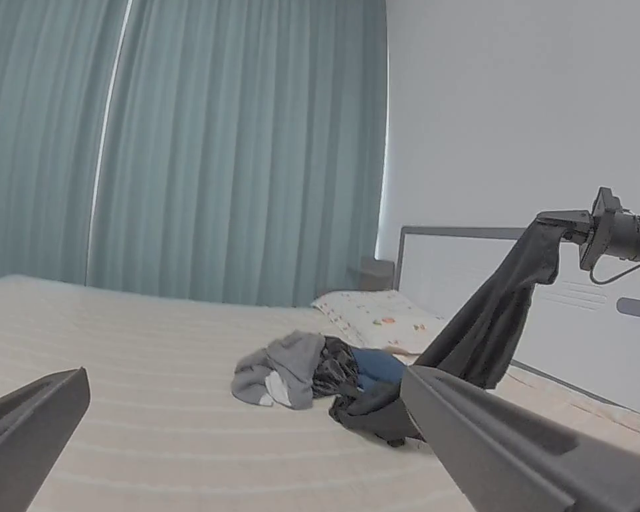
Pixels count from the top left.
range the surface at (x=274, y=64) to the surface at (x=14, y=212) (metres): 1.8
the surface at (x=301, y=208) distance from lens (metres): 2.0
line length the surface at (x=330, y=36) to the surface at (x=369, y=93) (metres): 0.5
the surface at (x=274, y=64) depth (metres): 1.9
